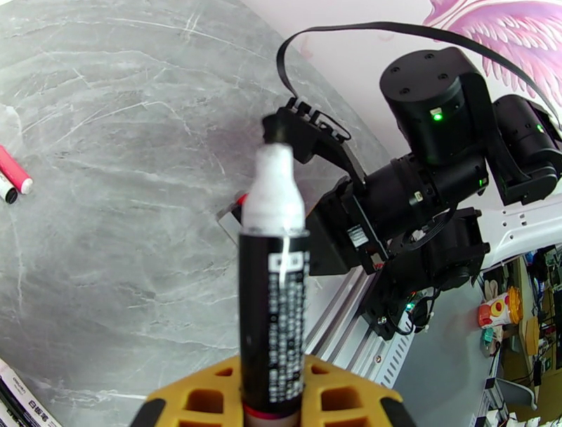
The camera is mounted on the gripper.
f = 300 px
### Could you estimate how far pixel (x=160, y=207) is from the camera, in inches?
10.2 in

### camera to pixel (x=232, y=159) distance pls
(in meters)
0.327 m

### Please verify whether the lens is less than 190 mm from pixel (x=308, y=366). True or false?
true

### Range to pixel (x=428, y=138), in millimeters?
163 mm

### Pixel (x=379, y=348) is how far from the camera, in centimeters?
33.3 cm

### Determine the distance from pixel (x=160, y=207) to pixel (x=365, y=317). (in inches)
10.5 in

